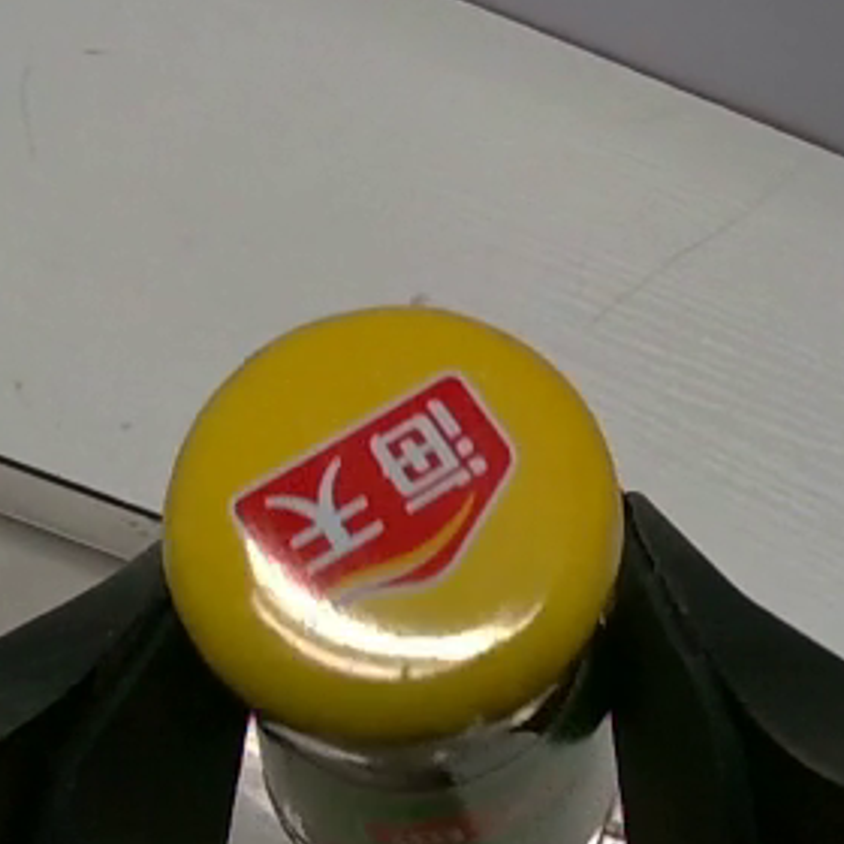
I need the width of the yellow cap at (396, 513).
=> 3.9 cm
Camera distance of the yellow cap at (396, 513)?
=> 9.8 cm
